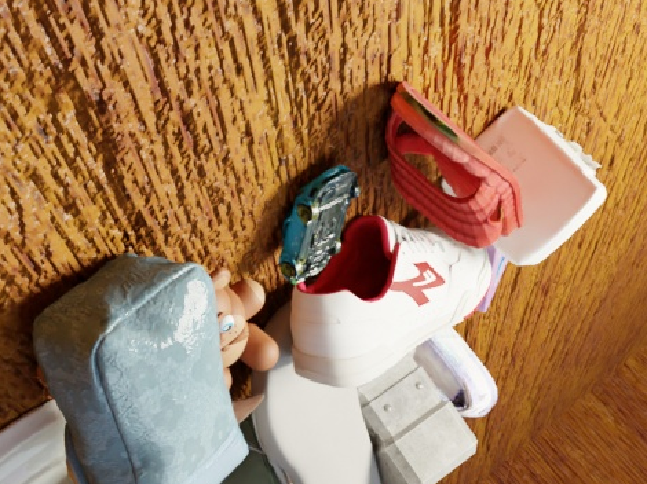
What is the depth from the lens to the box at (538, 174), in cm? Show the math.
Opposite edges: (477, 136), (574, 234)
Real size across the line of sight ≈ 11.6 cm
Size in the image = √((574 − 477)² + (234 − 136)²) = 138 px
Focal length ≈ 1260 px
Distance = focal length × real size / size in the image = 1260 × 11.6 / 138 = 105.9 cm
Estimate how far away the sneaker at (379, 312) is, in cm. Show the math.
Opposite edges: (296, 373), (484, 248)
Real size across the line of sight ≈ 18.5 cm
Size in the image = √((484 − 296)² + (373 − 248)²) = 226 px
Distance = focal length × real size / size in the image = 1260 × 18.5 / 226 = 103.1 cm
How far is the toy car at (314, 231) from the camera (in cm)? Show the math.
Opposite edges: (336, 165), (294, 283)
Real size across the line of sight ≈ 9.0 cm
Size in the image = √((336 − 294)² + (283 − 165)²) = 125 px
Distance = focal length × real size / size in the image = 1260 × 9.0 / 125 = 90.7 cm
